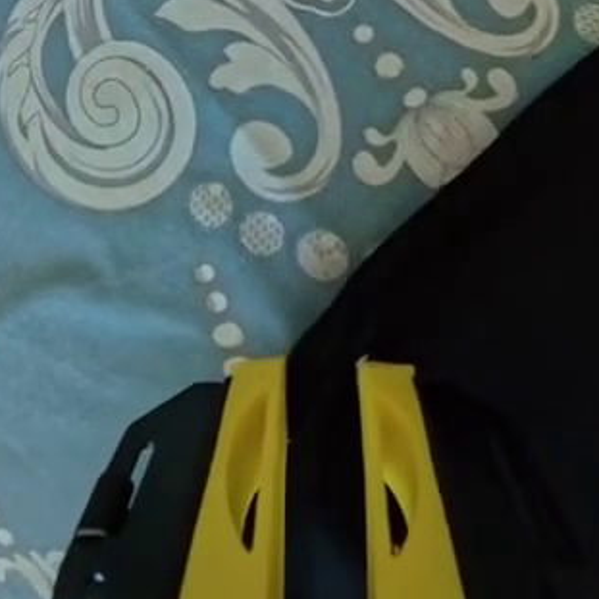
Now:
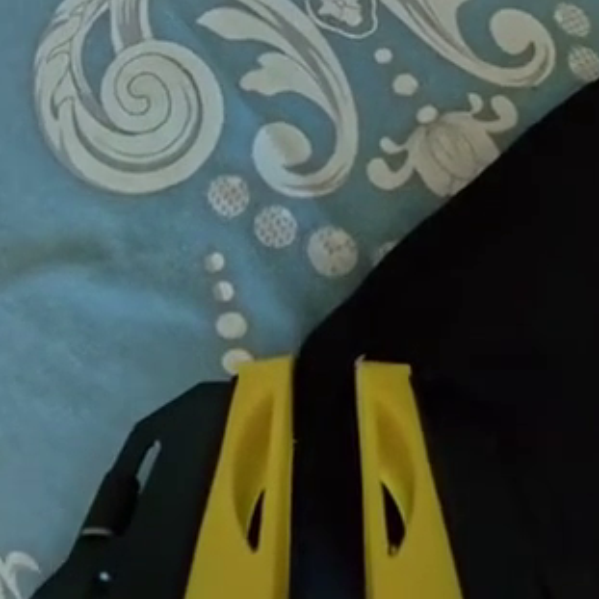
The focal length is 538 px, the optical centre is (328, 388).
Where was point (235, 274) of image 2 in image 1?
[227, 285]
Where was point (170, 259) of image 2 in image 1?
[160, 274]
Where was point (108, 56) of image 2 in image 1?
[69, 64]
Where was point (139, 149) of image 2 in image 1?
[113, 163]
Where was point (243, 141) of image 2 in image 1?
[220, 145]
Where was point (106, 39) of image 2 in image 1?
[65, 45]
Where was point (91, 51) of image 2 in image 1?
[51, 59]
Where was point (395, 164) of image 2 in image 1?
[383, 157]
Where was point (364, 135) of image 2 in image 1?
[348, 127]
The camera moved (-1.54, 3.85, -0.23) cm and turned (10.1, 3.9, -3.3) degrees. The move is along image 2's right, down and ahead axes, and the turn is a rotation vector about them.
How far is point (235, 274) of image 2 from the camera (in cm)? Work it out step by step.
Match in image 1: (227, 285)
Lens distortion: small
Without the rotation = (227, 285) rotated by (-10.1, -3.9, 3.3) degrees = (194, 374)
Disparity in y = 374 - 274 = 100 px
Pixels from centre = 374 - 388 = -14 px
Depth = (focal length * move down - pixels from centre * move ahead) / disparity = (538 * 3.85 - (-14) * (-0.23)) / 100 = (2071.3 - 3.22) / 100 = 2068.08 / 100 = 20.7 cm
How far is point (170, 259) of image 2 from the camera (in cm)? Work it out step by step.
Match in image 1: (160, 274)
Lens distortion: too large to triangulate
Depth ~ 20.7 cm
